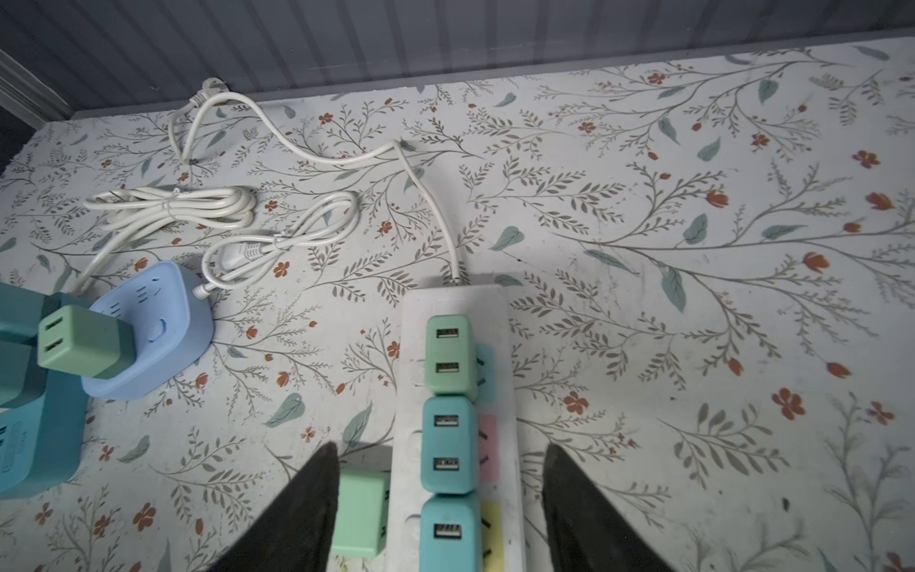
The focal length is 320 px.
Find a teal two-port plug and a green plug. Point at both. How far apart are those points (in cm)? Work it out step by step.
Teal two-port plug: at (449, 519), depth ~ 14.5 cm
Green plug: at (84, 340), depth ~ 23.0 cm
Gap in the image plane ~ 26.6 cm
Depth gap = 23.0 - 14.5 = 8.5 cm
Distance = sqrt(gap in the image plane**2 + depth gap**2) = sqrt(26.6**2 + 8.5**2) = 27.9 cm
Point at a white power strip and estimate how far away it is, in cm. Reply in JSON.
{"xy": [481, 302], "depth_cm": 23.3}
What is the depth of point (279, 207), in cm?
34.7
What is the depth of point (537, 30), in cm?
37.1
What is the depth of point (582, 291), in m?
0.255
